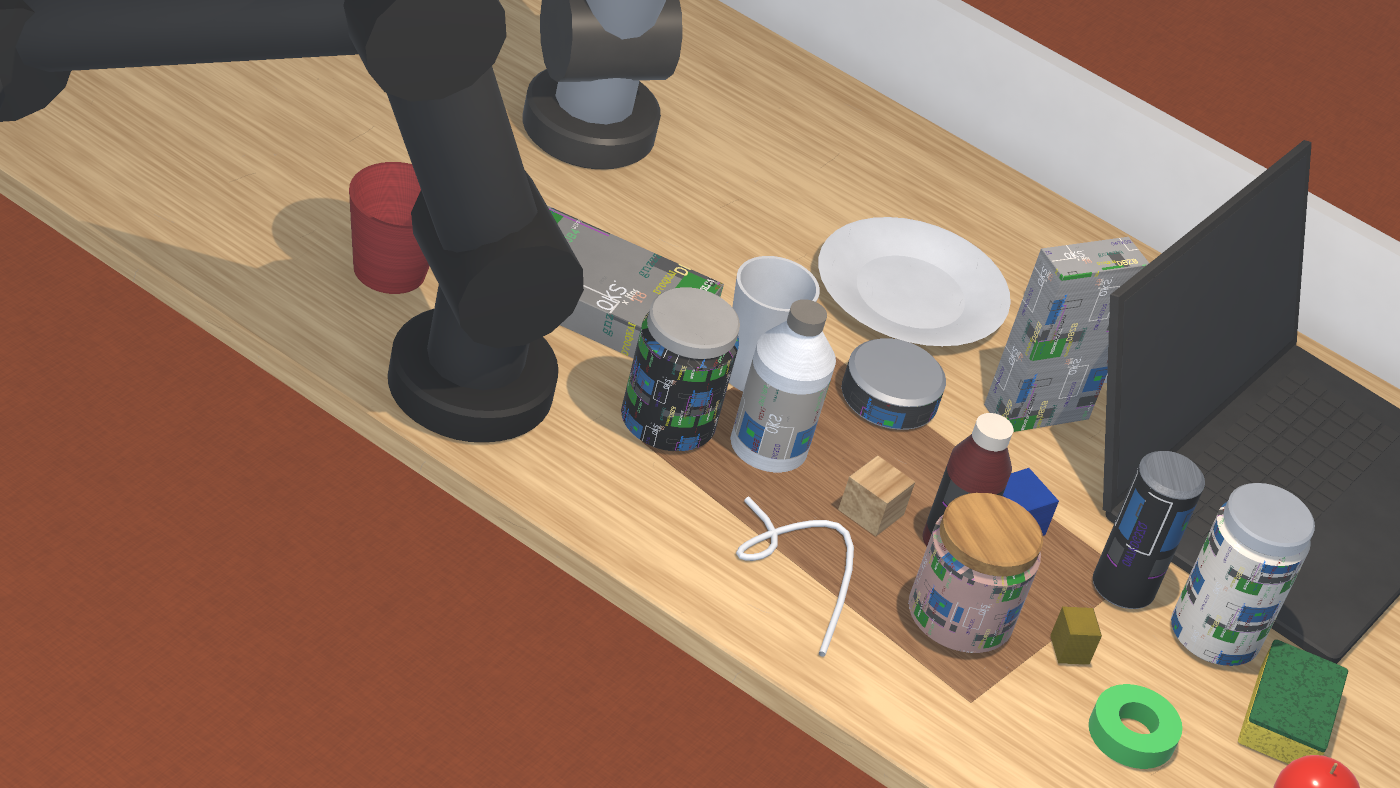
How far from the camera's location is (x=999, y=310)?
2437 millimetres

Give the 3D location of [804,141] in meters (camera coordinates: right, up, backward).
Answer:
(0.099, 0.240, -2.596)

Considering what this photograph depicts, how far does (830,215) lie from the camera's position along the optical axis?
251.8cm

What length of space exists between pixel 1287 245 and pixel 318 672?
1.13 metres

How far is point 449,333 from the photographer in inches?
85.28

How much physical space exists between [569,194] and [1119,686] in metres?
0.69

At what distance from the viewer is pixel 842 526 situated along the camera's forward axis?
2204mm

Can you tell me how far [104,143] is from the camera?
2.38 meters

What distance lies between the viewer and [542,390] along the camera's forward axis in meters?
2.21

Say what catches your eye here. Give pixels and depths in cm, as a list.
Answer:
- laptop (1257, 405): 241.7 cm

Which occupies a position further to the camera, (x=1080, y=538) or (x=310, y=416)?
(x=310, y=416)

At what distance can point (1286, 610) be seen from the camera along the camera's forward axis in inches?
87.64

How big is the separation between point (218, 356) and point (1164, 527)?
4.739 ft

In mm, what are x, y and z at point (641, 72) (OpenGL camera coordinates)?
(-53, 289, -2454)

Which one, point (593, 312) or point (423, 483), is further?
point (423, 483)

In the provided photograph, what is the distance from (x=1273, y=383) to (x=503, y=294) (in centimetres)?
75.0

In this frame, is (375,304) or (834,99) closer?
(375,304)

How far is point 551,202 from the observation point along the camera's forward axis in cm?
244.9
